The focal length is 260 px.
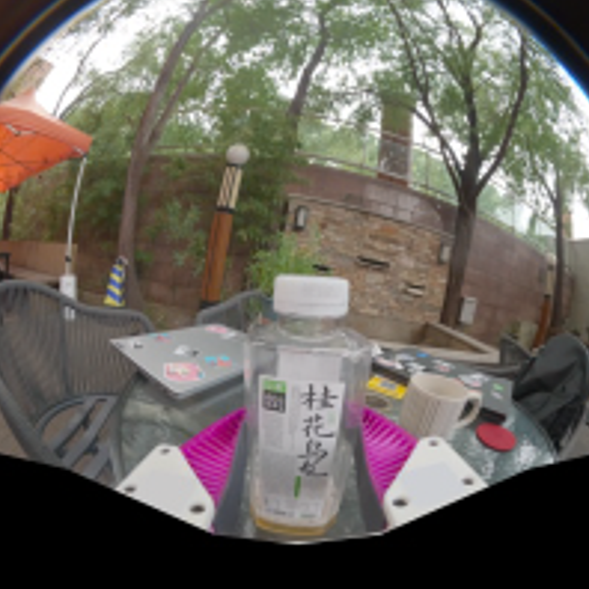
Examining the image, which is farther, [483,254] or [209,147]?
[483,254]

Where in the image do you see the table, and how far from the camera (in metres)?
[174,417], 0.283 metres

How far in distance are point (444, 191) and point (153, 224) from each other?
4.306 meters

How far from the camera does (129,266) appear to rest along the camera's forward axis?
262.0cm

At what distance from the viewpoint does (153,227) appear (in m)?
2.867

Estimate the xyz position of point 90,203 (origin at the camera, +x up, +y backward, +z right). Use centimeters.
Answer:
(126.8, -248.9, -274.4)

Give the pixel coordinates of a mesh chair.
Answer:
(49, 364)

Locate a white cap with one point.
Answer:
(310,293)

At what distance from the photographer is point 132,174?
2.334 m

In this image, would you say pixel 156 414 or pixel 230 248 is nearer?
pixel 156 414

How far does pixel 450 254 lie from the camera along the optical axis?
3.496m

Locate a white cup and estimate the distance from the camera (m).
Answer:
(441, 406), 0.231 m

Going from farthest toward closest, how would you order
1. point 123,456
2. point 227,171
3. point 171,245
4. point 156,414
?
point 171,245, point 227,171, point 156,414, point 123,456

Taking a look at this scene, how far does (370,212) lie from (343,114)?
1.640 metres

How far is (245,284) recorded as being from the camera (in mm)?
3446

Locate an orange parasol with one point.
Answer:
[19, 141]

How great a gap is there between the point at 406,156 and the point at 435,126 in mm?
865

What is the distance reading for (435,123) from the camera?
303.0 centimetres

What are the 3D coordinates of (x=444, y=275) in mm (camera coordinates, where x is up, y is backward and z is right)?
(326, -3534, 2314)

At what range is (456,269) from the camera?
135.09 inches

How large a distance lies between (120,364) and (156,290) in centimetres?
285.0

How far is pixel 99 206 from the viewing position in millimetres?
2520
